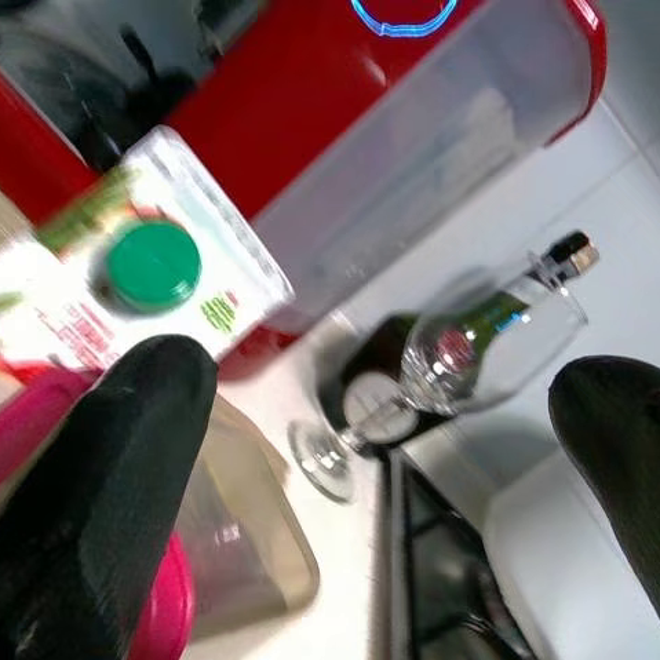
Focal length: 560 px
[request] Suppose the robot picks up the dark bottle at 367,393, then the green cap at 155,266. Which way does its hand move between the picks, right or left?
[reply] left
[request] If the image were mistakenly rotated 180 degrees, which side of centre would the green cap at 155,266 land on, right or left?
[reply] right
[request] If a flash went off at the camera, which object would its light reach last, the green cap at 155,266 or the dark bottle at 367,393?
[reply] the dark bottle
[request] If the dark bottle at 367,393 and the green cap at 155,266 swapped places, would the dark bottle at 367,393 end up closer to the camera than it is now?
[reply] yes
